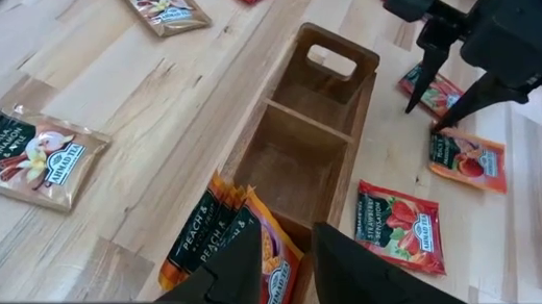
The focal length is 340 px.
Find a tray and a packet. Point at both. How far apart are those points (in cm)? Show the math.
Tray: at (292, 156), depth: about 27.1 cm
Packet: at (396, 218), depth: about 27.3 cm
Offset across the image: about 9.8 cm
Depth offset = 27.3 - 27.1 = 0.2 cm
Straight-line distance = sqrt(offset across the image^2 + depth offset^2) = sqrt(9.8^2 + 0.2^2) = 9.8 cm
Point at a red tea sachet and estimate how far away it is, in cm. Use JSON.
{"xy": [466, 156], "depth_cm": 32.8}
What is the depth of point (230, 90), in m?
0.300
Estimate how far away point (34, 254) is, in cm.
20.0
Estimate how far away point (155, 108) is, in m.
0.272
